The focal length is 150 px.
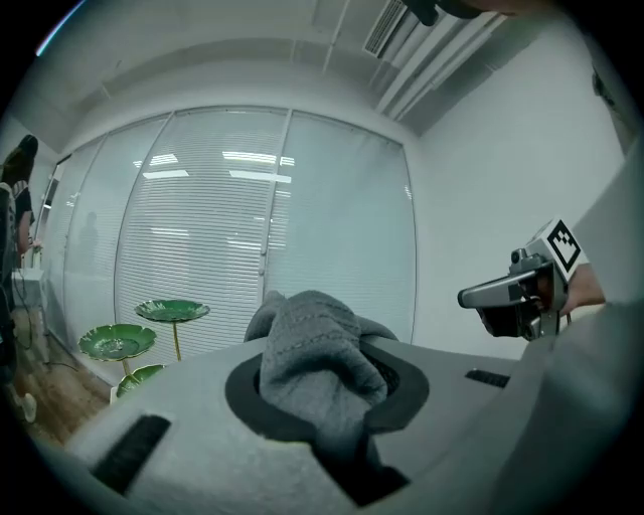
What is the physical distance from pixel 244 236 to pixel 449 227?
1.476 m

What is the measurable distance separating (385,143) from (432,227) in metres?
0.855

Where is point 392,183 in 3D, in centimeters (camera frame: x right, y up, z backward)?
(55.6, 57.7, -107.6)

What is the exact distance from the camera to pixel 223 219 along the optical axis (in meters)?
0.749

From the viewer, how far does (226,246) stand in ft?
2.440

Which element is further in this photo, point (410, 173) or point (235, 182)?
point (410, 173)

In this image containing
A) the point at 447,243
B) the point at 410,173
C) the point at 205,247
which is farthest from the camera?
the point at 410,173

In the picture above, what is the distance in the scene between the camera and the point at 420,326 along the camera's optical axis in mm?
1026

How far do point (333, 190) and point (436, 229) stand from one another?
0.937 meters

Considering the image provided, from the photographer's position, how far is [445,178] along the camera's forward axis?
1.044 metres

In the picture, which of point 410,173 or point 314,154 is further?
point 410,173

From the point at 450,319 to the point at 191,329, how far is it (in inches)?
66.13

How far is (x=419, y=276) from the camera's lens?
1.058 meters

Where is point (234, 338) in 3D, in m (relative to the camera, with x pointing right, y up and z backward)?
(-0.484, -0.455, -0.708)

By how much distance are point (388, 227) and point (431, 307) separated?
0.729m

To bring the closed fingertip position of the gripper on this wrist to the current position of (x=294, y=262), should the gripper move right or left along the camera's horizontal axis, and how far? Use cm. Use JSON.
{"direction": "left", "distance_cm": 16.7}

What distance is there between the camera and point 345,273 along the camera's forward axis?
35.62 inches

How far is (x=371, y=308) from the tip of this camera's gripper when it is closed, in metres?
0.926

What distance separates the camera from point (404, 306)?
1006 millimetres

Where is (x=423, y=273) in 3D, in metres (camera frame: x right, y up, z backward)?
(0.790, -0.135, -1.067)

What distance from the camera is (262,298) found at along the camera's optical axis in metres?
0.760

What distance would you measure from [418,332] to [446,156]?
1577 millimetres

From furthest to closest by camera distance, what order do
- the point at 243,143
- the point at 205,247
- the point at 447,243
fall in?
1. the point at 447,243
2. the point at 243,143
3. the point at 205,247

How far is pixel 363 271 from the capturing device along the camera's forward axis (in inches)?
36.92

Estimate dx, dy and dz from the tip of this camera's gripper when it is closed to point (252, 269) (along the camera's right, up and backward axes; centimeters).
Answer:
(-38.8, -1.7, -65.9)

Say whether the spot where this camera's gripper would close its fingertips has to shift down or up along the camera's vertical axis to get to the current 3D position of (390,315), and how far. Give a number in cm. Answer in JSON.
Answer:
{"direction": "down", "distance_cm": 36.2}

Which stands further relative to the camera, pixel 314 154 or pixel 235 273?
pixel 314 154
